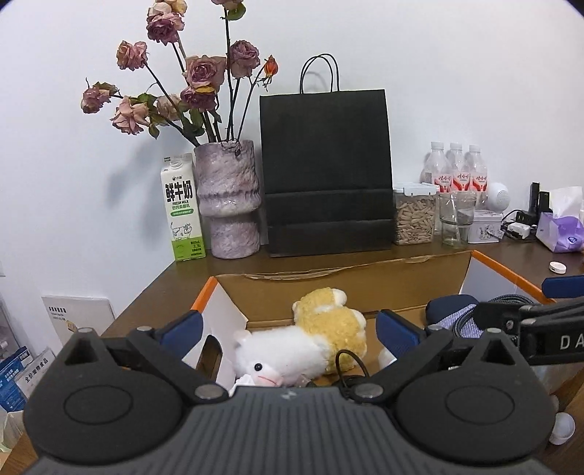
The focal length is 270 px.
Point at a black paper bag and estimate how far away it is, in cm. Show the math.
Pixel: (325, 145)
Edges: (263, 176), (391, 168)
Size in pixels = √((391 − 263)² + (176 − 168)²) = 128 px
Real size ≈ 25.0 cm
Distance = focal length × real size / size in pixels = 270 × 25.0 / 128 = 52.7 cm
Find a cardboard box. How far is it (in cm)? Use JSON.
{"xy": [232, 302], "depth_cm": 30.3}
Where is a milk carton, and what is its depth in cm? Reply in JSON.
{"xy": [183, 218], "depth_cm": 55.6}
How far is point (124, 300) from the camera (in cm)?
74.2
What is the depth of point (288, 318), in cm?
31.3
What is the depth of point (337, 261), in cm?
50.9
